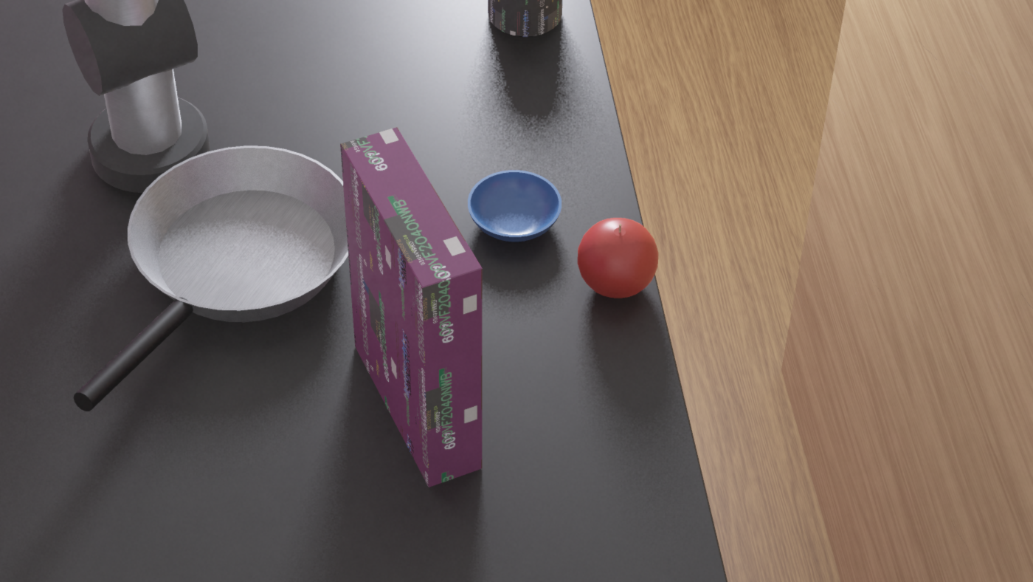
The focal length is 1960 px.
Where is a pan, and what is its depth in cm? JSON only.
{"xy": [230, 244], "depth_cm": 208.3}
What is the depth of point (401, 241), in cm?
170.1
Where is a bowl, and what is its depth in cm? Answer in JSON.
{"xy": [514, 205], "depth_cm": 212.7}
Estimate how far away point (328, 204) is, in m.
2.104
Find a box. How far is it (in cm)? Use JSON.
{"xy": [415, 304], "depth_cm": 170.6}
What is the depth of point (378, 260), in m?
1.781
